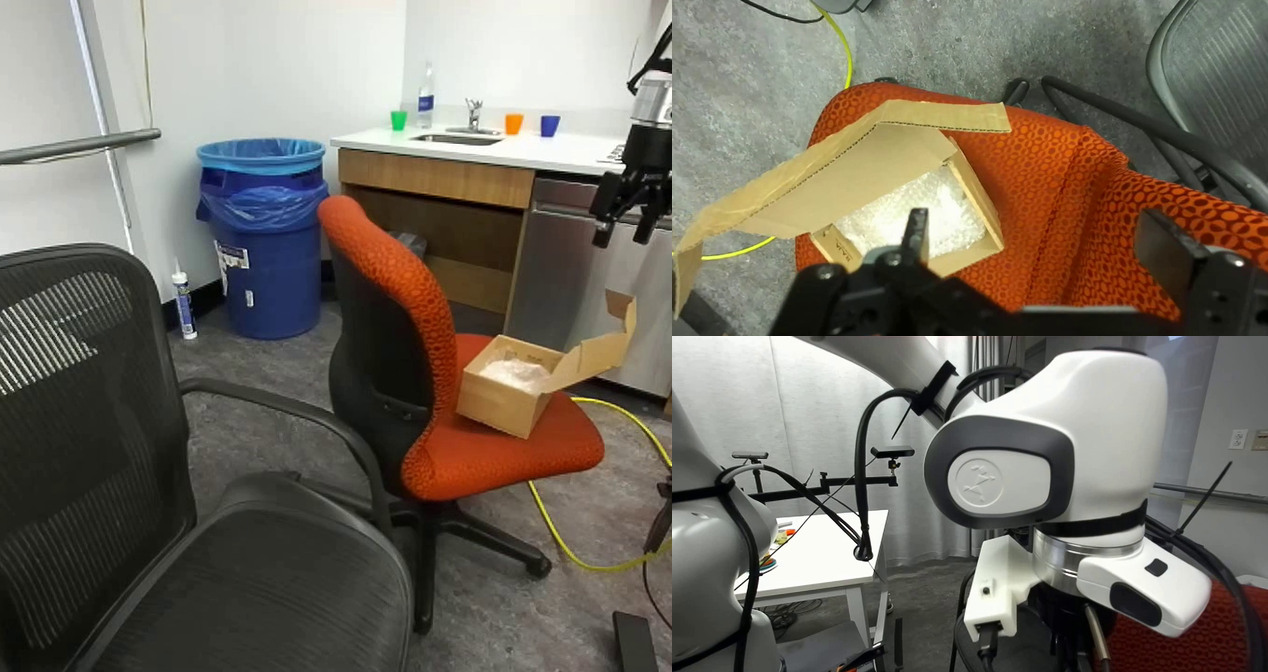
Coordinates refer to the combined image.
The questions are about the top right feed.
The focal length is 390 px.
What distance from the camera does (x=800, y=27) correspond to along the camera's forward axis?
0.975 meters

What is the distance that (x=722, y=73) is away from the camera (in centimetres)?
99.4

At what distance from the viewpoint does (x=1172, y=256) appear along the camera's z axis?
13.4 cm

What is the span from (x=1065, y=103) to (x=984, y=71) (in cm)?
25.0

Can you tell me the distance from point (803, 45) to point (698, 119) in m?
0.360

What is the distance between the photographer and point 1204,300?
0.300 ft

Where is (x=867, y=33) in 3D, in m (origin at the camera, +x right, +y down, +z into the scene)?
(-0.270, -0.352, 1.000)

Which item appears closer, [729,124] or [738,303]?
[729,124]

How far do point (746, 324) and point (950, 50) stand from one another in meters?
1.088

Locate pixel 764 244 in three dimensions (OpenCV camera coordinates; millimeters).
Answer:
(-623, 230, 1146)

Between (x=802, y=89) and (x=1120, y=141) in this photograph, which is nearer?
(x=802, y=89)

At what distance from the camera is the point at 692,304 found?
1.188m

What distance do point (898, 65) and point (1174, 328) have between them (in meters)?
1.030

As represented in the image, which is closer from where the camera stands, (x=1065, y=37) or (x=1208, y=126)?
(x=1208, y=126)

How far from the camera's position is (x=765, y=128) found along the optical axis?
1057 millimetres

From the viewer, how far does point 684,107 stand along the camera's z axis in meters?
1.011

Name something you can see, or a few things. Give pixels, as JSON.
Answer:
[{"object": "lid", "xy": [855, 177]}, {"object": "box", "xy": [982, 205]}]

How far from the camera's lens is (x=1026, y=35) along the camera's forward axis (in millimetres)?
1042
